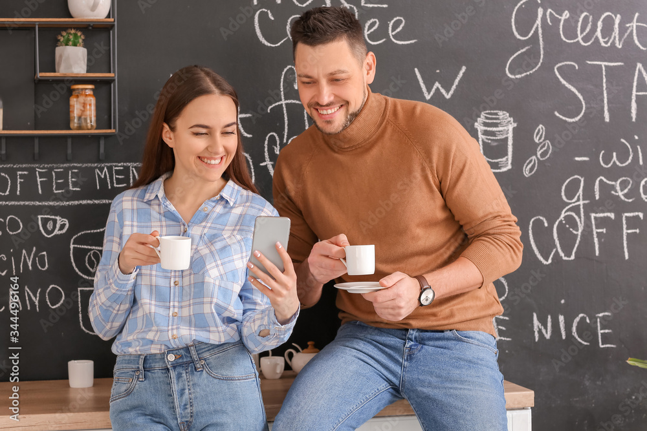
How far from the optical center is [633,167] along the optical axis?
8.01ft

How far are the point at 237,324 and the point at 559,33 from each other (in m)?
1.84

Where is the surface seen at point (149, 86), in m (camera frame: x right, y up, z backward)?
(-0.69, 0.51, -2.20)

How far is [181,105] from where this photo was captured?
175 cm

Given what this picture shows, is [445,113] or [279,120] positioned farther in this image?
[279,120]

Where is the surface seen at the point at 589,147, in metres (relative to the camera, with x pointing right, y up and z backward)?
(1.15, 0.29, -2.42)

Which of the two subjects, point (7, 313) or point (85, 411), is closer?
point (85, 411)

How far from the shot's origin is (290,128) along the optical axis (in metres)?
2.29

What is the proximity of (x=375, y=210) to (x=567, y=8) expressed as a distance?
1.34 metres

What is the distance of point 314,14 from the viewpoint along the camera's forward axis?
5.92 ft

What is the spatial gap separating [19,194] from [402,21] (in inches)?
65.8

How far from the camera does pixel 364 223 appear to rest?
190 cm

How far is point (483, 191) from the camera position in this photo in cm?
183

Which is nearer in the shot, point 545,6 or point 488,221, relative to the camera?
point 488,221

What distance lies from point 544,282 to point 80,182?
196 cm

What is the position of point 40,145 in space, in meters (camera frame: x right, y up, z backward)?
(-1.09, 0.27, -2.15)

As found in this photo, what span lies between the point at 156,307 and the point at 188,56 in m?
1.09

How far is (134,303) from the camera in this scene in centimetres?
165

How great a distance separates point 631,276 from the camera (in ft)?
7.98

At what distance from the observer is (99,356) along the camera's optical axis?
2.21 meters

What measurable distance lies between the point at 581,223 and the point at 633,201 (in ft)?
0.85
